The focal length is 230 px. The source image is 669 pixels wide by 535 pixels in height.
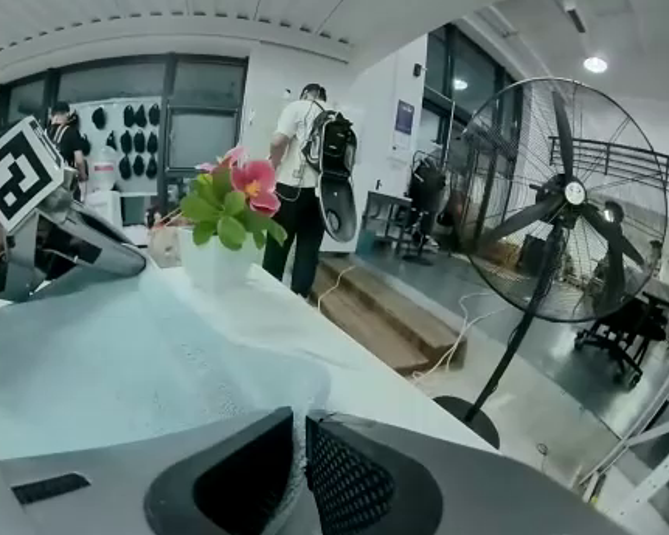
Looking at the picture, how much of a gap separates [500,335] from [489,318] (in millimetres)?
266

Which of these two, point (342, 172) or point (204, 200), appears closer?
point (204, 200)

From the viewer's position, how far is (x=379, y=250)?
3.288m

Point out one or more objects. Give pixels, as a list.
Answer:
- towel [115,358]

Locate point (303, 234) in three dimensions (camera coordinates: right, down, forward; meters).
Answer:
(-0.230, -0.248, 1.757)

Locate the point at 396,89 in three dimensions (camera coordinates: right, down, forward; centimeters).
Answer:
(91.1, -247.9, 290.4)

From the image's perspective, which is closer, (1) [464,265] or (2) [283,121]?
(2) [283,121]

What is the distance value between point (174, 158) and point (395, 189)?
9.610ft

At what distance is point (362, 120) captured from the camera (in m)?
2.745

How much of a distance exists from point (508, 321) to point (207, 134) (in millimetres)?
3575

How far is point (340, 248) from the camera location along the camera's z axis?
276.8cm

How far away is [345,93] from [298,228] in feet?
6.996

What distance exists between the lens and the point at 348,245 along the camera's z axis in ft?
9.161

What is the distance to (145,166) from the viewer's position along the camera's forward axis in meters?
2.211

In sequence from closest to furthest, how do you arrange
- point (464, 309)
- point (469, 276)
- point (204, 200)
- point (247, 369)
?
point (247, 369), point (204, 200), point (464, 309), point (469, 276)

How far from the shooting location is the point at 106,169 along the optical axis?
1.642 m

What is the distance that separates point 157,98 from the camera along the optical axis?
204.2 cm

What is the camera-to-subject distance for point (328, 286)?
6.947ft
